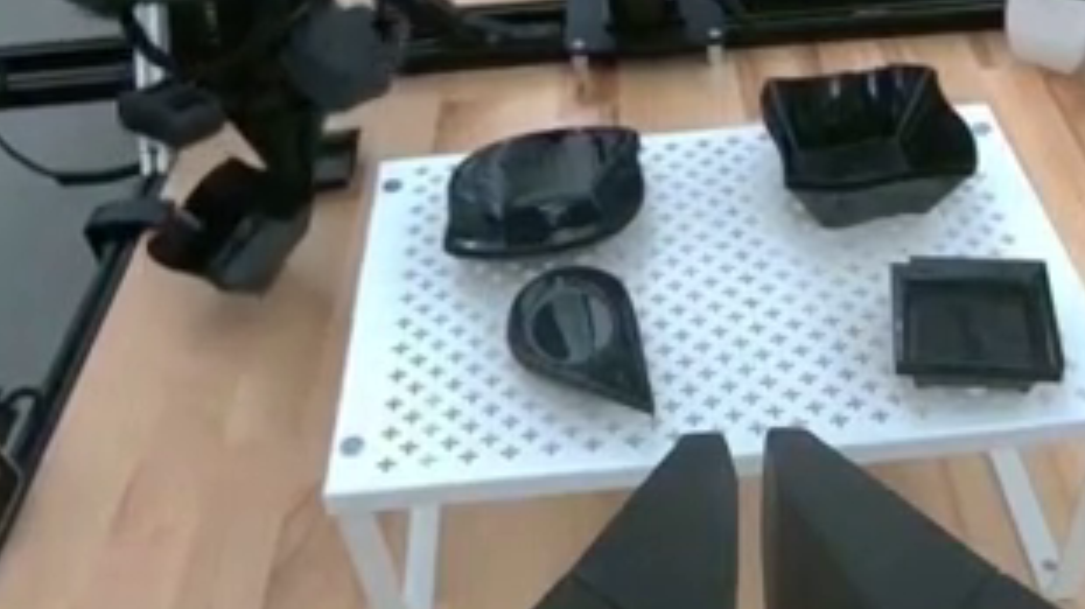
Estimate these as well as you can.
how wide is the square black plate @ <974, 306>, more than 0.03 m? Yes.
